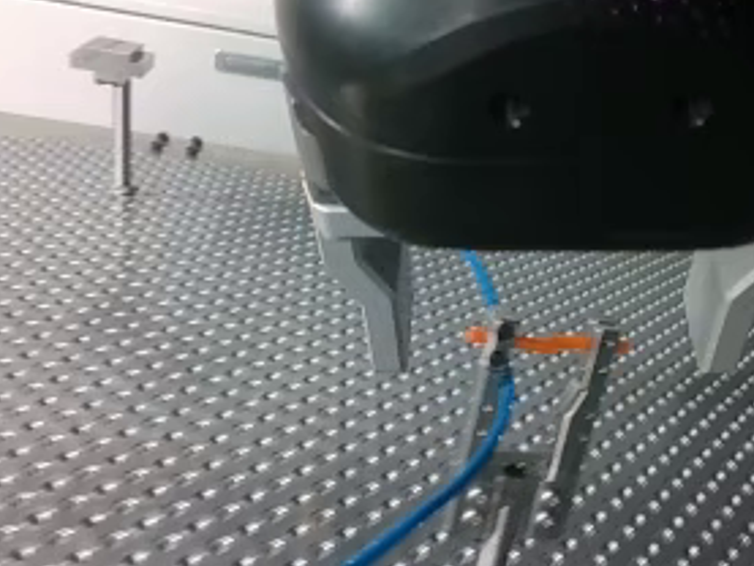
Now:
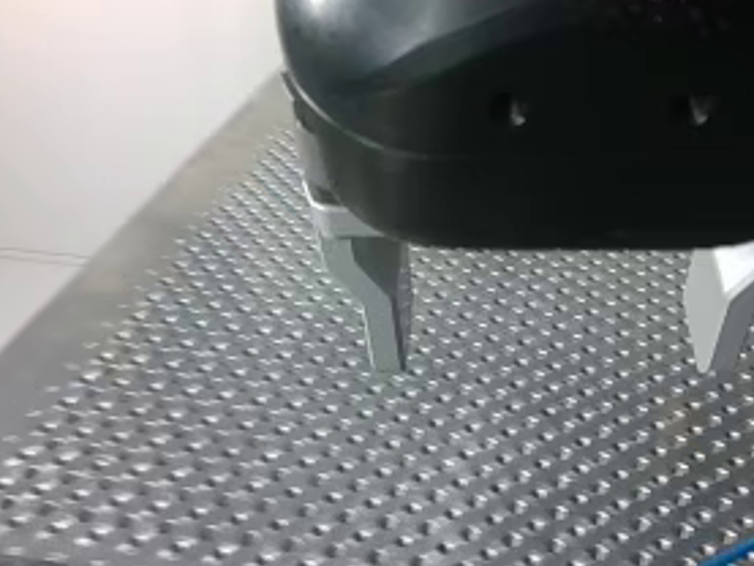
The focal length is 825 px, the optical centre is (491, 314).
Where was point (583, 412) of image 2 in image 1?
[144, 519]
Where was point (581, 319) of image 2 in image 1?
[169, 400]
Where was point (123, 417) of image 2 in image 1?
out of view
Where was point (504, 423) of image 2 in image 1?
[16, 542]
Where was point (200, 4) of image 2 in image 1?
out of view
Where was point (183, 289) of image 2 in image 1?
out of view
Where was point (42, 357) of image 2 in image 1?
out of view
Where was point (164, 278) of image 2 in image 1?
out of view
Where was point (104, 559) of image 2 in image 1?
out of view
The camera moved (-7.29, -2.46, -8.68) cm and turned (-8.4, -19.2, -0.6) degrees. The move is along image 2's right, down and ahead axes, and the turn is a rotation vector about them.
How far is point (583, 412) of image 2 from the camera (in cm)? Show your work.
Same point in image 1: (144, 519)
Lens distortion: small
Corrected for the turn = (144, 519) rotated by (8.4, 19.2, 0.6) degrees = (442, 381)
Disparity in x = 442 − 583 = -141 px
Pixels from centre = 442 − 491 = -49 px
Depth = (focal length × move right − pixels from centre × move ahead) / disparity = (825 × (-7.29) − (-49) × (-8.68)) / (-141) = (-6014.25 − 425.32) / (-141) = -6439.57 / (-141) = 45.7 cm
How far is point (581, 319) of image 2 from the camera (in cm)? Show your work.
Same point in image 1: (169, 400)
Lens distortion: small
Corrected for the turn = (169, 400) rotated by (8.4, 19.2, 0.6) degrees = (461, 274)
Disparity in x = 461 − 581 = -120 px
Pixels from centre = 461 − 491 = -30 px
Depth = (focal length × move right − pixels from centre × move ahead) / disparity = (825 × (-7.29) − (-30) × (-8.68)) / (-120) = (-6014.25 − 260.4) / (-120) = -6274.65 / (-120) = 52.3 cm
